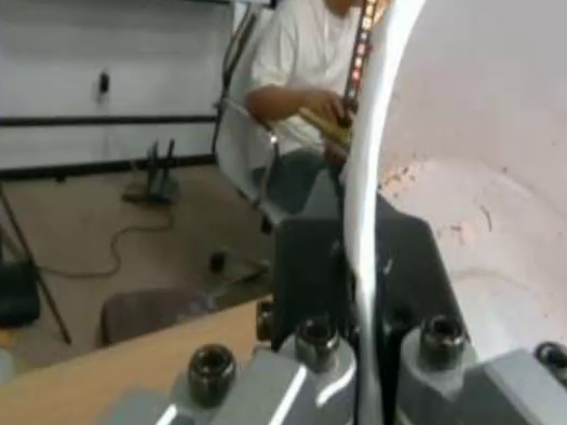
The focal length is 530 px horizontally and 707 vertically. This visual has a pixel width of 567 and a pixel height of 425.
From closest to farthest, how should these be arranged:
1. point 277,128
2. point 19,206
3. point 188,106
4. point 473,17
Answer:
point 473,17
point 277,128
point 19,206
point 188,106

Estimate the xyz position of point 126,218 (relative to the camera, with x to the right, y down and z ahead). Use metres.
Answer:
(-0.831, 0.024, 2.803)

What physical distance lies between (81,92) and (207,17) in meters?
0.820

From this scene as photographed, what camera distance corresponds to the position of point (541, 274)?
217mm

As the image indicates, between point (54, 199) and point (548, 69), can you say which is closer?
point (548, 69)

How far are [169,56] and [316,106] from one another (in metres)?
1.619

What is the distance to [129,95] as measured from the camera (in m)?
3.026

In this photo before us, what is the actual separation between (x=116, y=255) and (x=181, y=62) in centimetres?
108.0

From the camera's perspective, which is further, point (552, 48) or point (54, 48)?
point (54, 48)

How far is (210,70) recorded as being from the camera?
130.16 inches

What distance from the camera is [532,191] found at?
0.222m

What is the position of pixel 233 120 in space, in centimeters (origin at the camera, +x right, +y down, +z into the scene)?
(-19.7, -27.7, 210.1)

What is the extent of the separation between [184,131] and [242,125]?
130.6 cm

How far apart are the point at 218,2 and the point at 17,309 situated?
67.82 inches

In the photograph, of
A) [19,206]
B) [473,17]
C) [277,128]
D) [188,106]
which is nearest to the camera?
[473,17]

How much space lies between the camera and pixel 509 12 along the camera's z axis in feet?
0.642

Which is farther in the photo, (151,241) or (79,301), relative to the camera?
(151,241)

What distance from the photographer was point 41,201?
2.719m

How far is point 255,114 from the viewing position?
1.952 metres

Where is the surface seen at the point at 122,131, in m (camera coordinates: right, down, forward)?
(-0.927, -0.353, 3.039)

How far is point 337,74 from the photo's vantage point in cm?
211.3

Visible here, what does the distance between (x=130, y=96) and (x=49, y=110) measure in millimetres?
447

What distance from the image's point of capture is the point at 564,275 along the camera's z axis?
0.217 metres
